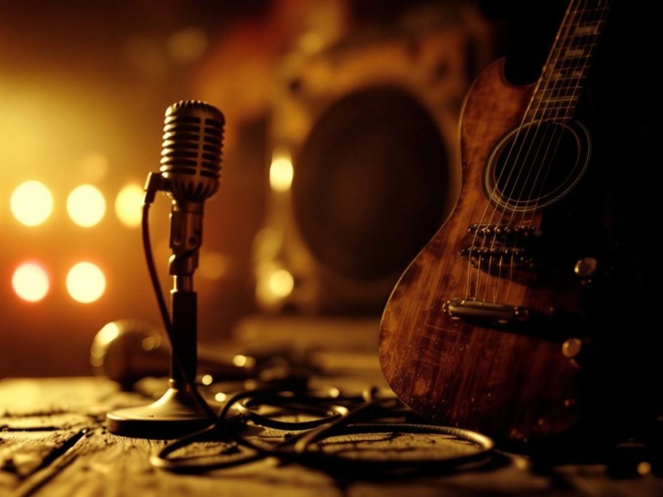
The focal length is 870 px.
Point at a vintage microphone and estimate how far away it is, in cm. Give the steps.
Location: (185, 243)
Edges: (164, 437), (193, 100)
Apparent size = √((193 - 164)² + (437 - 100)²) = 338 px
True size ≈ 39.0 cm
Distance from the camera = focal length · true size / apparent size = 870 · 39.0 / 338 = 100.4 cm
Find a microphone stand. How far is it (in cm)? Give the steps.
Location: (184, 341)
Edges: (162, 437), (195, 202)
Apparent size = √((195 - 162)² + (437 - 202)²) = 237 px
True size ≈ 27.6 cm
Distance from the camera = focal length · true size / apparent size = 870 · 27.6 / 237 = 101.3 cm
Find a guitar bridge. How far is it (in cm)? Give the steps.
Location: (514, 319)
Edges: (442, 307), (585, 328)
Apparent size = √((585 - 442)² + (328 - 307)²) = 145 px
True size ≈ 14.7 cm
Distance from the camera = focal length · true size / apparent size = 870 · 14.7 / 145 = 88.2 cm
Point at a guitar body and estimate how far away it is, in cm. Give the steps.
Location: (486, 350)
Edges: (478, 429), (502, 61)
Apparent size = √((502 - 478)² + (429 - 61)²) = 369 px
True size ≈ 39.6 cm
Distance from the camera = focal length · true size / apparent size = 870 · 39.6 / 369 = 93.4 cm
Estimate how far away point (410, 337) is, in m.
0.98
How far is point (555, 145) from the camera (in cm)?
98.3
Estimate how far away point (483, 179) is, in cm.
102.1
